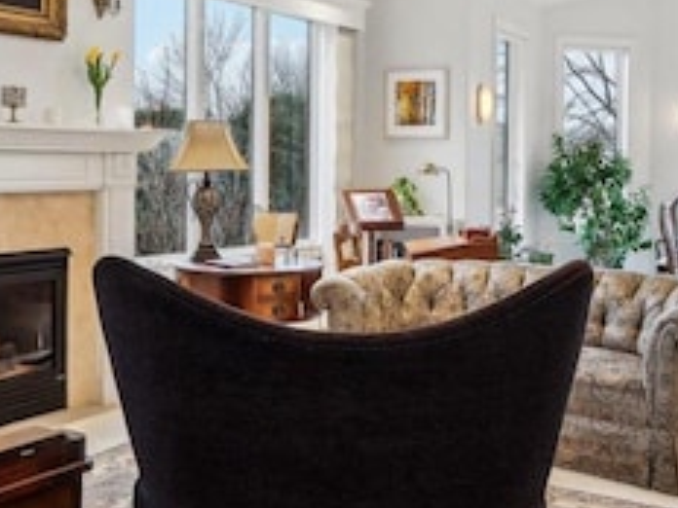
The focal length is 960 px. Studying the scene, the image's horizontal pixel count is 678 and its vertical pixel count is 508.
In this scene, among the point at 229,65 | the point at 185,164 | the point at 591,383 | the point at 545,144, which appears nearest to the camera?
the point at 591,383

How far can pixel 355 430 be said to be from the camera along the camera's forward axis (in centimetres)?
146

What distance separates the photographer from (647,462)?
155 inches

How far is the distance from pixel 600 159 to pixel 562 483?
16.4ft

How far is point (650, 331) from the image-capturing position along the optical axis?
3.97 meters

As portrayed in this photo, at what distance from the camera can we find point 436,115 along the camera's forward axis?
7.22m

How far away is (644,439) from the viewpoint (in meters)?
3.93

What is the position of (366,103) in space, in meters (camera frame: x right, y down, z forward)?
(0.23, -1.20, 7.49)

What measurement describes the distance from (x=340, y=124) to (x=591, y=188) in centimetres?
252

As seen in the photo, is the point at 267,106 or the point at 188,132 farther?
the point at 267,106

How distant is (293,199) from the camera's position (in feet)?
22.8

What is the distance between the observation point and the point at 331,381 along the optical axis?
4.67 ft

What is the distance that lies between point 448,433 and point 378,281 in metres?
3.08

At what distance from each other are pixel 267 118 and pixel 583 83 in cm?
379

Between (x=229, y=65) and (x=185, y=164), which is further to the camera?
(x=229, y=65)

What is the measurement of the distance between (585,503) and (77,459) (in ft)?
7.79

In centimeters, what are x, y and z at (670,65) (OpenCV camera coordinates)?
(312, -178, 881)

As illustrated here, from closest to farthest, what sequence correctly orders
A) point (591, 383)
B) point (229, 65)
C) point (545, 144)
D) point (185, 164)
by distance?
point (591, 383)
point (185, 164)
point (229, 65)
point (545, 144)

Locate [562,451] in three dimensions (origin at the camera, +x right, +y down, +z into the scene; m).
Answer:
(0.95, 0.82, 4.17)

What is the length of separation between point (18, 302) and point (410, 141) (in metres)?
3.50

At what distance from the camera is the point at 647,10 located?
8.82 m

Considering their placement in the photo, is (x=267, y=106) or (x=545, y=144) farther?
(x=545, y=144)

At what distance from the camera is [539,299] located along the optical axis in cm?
147
